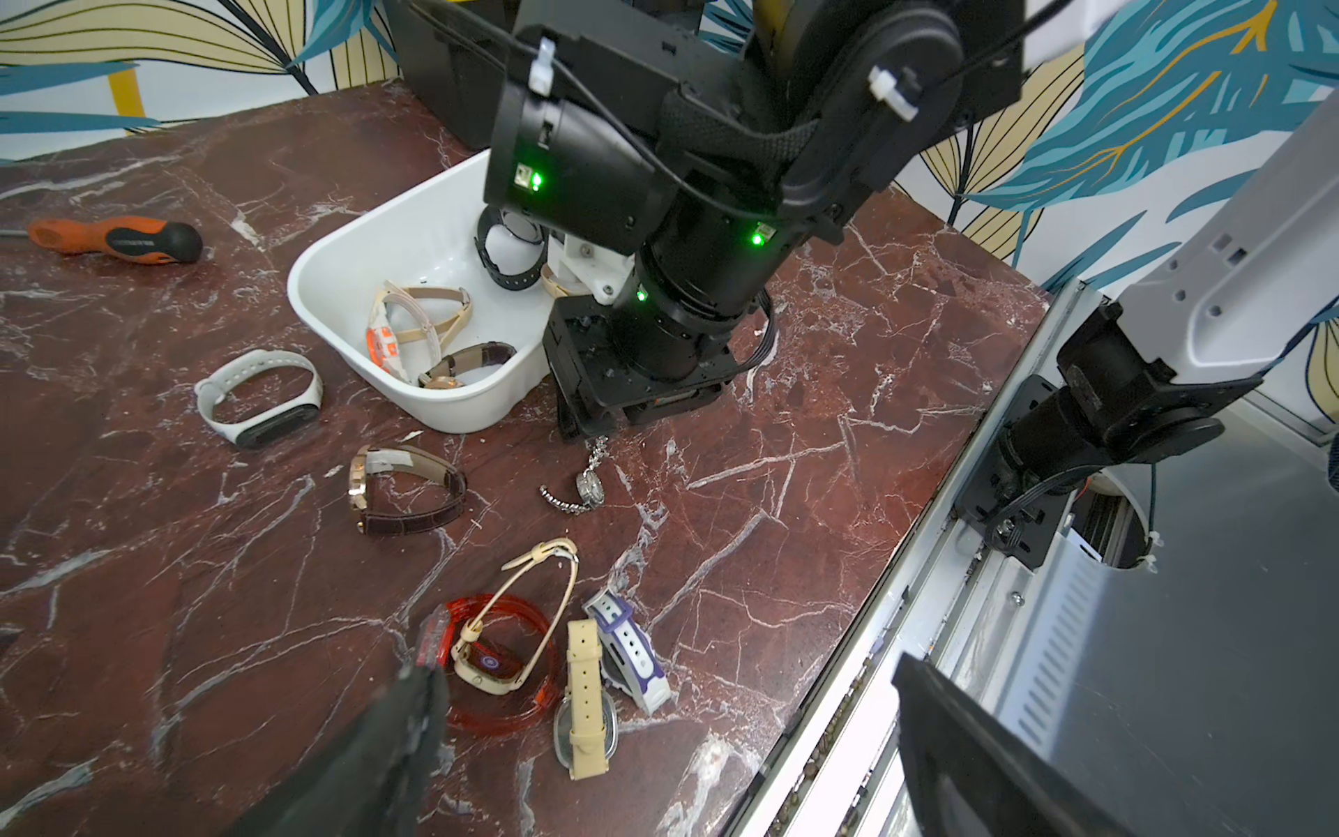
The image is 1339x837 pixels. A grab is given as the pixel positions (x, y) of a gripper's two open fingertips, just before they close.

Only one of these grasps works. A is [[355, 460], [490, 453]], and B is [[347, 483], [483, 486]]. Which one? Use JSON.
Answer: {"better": "B", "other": "slips"}

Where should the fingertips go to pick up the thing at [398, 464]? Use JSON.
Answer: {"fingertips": [[347, 479], [475, 511]]}

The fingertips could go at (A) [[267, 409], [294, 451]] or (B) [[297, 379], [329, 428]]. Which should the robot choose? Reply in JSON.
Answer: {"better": "A", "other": "blocked"}

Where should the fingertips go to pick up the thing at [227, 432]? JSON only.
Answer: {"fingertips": [[261, 404], [305, 452]]}

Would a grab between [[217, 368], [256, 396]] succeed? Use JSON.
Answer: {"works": true}

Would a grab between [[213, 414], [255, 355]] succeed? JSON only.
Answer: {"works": false, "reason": "finger_hits_object"}

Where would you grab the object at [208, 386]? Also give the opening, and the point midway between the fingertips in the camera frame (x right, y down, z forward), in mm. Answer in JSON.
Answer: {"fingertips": [[205, 369], [265, 398]], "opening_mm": 48, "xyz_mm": [-296, -21, 320]}

